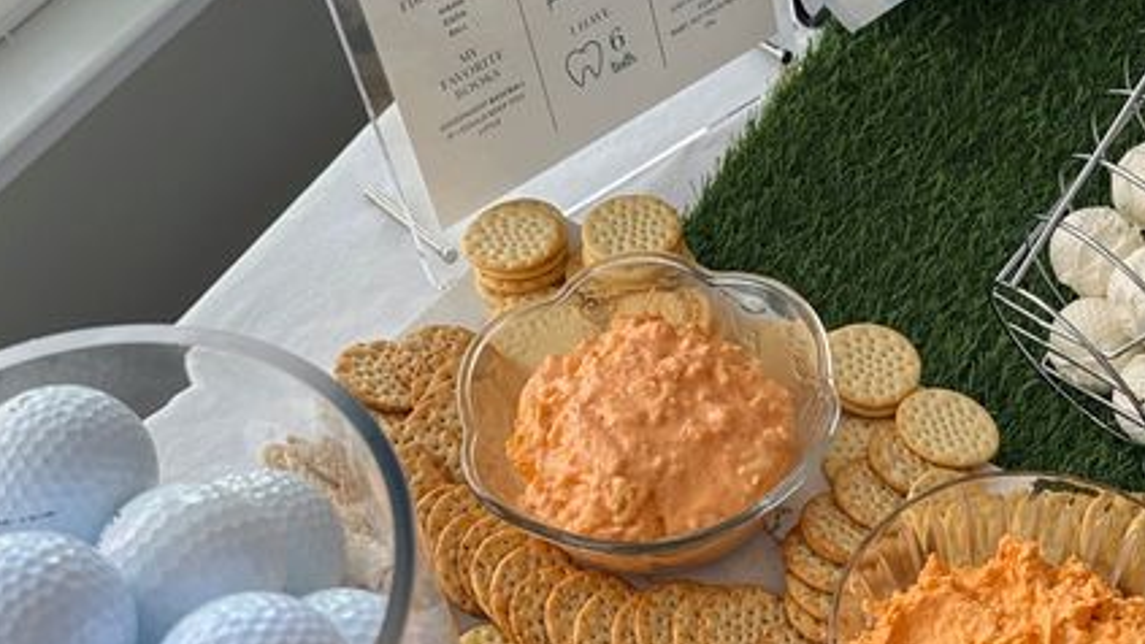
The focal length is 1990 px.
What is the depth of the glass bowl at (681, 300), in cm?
105.3
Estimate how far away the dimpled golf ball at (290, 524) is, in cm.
63.0
